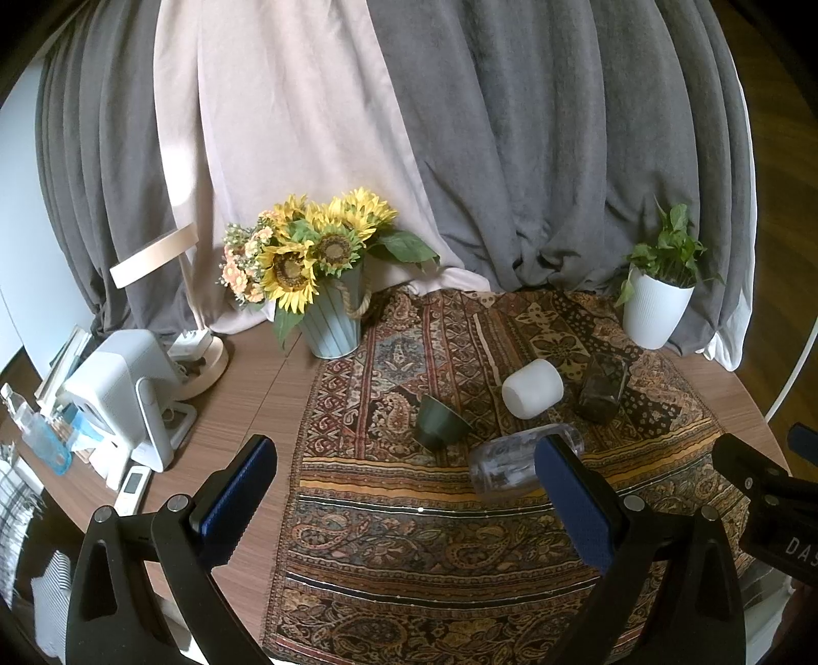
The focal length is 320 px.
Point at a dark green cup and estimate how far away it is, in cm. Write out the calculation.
Position in the image: (438, 428)
Endpoints: (418, 413), (456, 441)
Size in pixels = sqrt((456 - 418)^2 + (441 - 413)^2) = 47 px
True size ≈ 5.6 cm
Distance from the camera = focal length * true size / size in pixels = 320 * 5.6 / 47 = 38.1 cm
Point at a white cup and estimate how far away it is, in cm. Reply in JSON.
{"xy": [535, 386], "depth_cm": 37.4}
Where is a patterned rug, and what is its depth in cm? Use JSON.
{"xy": [393, 567], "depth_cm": 26.2}
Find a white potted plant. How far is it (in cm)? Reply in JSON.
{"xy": [663, 278], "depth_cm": 40.7}
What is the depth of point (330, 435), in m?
0.410
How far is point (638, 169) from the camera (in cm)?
38.1
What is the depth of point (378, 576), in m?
0.253
